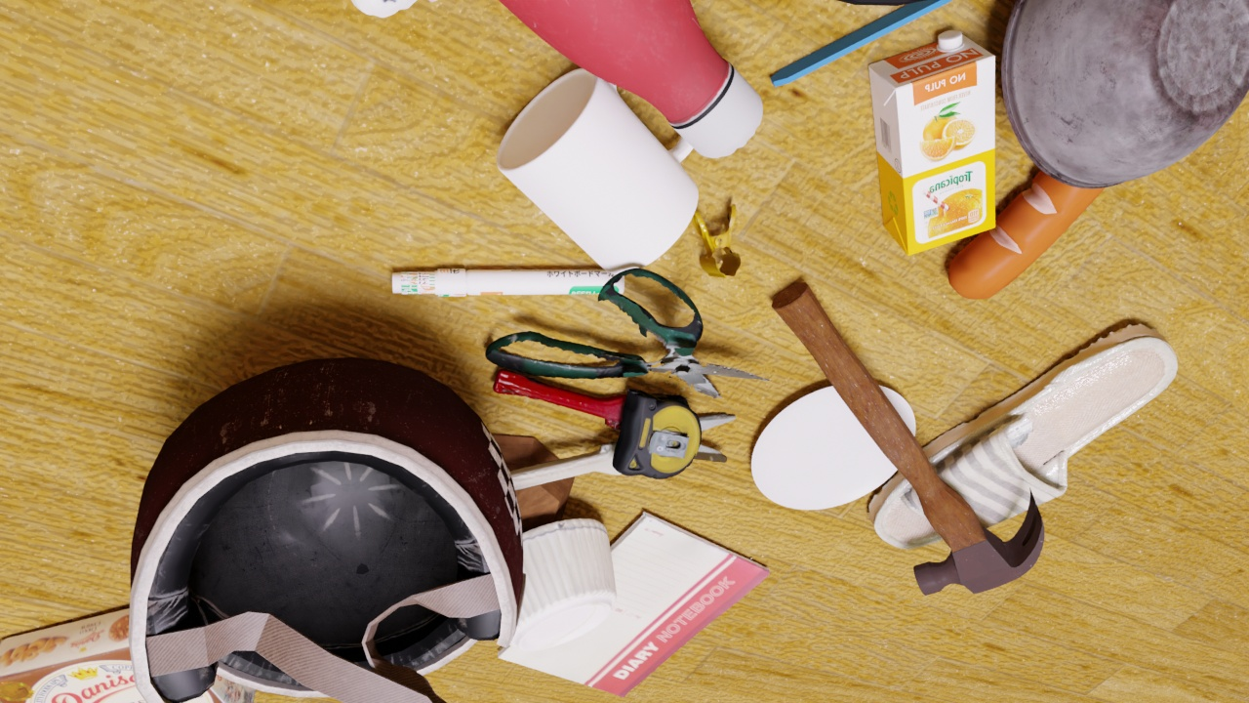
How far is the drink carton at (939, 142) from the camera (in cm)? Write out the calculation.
Edge pixels: (939, 33), (959, 240)
Real span across the view ≈ 12.7 cm
Apparent span = sqrt((959 - 939)^2 + (240 - 33)^2) = 208 px
Focal length ≈ 900 px
Depth = focal length * real span / apparent span = 900 * 12.7 / 208 = 55.0 cm
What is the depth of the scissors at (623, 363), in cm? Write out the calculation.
Edge pixels: (488, 346), (761, 378)
Real span across the view ≈ 18.5 cm
Apparent span = sqrt((761 - 488)^2 + (378 - 346)^2) = 275 px
Depth = focal length * real span / apparent span = 900 * 18.5 / 275 = 60.5 cm
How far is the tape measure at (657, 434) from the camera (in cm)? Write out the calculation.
Edge pixels: (615, 444), (700, 444)
Real span across the view ≈ 6.1 cm
Apparent span = 700 - 615 = 85 px
Depth = focal length * real span / apparent span = 900 * 6.1 / 85 = 64.6 cm
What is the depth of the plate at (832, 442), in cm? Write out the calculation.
Edge pixels: (760, 433), (915, 433)
Real span across the view ≈ 12.3 cm
Apparent span = 915 - 760 = 155 px
Depth = focal length * real span / apparent span = 900 * 12.3 / 155 = 71.4 cm
